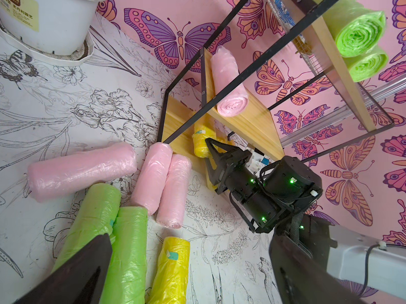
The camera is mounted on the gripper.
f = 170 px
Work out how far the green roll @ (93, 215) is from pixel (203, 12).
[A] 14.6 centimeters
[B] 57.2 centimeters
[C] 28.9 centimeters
B
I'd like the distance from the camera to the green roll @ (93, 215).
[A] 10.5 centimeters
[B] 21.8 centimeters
B
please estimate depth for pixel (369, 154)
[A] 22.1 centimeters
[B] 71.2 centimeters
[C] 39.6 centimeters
B
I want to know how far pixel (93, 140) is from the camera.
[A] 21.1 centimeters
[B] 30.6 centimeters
B
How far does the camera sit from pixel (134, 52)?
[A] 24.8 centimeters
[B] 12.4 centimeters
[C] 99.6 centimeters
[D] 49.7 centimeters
D
